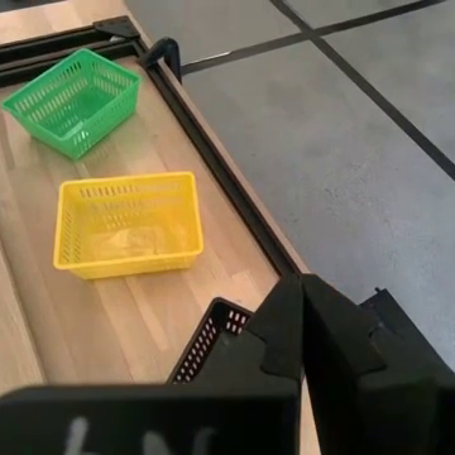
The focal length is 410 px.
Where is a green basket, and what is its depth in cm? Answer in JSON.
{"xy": [75, 103], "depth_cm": 60.4}
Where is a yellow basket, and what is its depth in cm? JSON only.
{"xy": [128, 216], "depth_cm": 50.7}
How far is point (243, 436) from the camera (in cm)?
3.4
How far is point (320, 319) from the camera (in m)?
0.08
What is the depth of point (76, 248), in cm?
46.0
